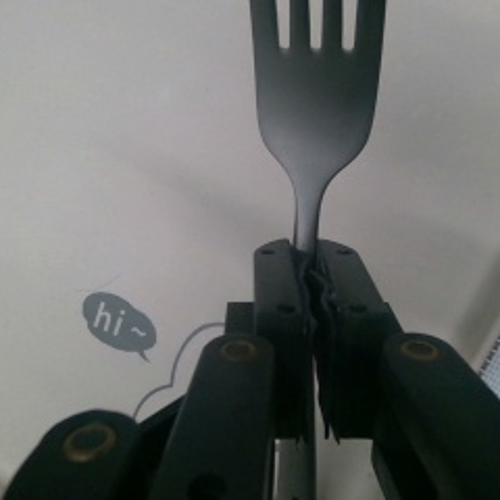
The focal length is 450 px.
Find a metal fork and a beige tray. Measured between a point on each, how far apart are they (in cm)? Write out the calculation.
Metal fork: at (315, 84), depth ~ 9.3 cm
Beige tray: at (51, 171), depth ~ 17.8 cm
Gap in the image plane ~ 9.5 cm
Depth gap = 17.8 - 9.3 = 8.5 cm
Distance = sqrt(gap in the image plane**2 + depth gap**2) = sqrt(9.5**2 + 8.5**2) = 12.7 cm
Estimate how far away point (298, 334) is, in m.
0.075
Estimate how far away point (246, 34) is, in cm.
16.2
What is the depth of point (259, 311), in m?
0.078
